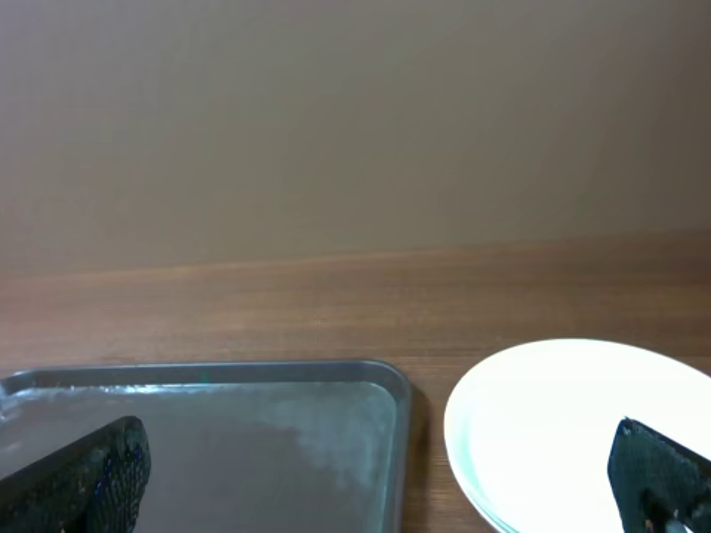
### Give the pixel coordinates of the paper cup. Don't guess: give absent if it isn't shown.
absent

### Find the plain beige wall and give the pixel. Don't guess: give absent if it isn't shown.
(384, 120)

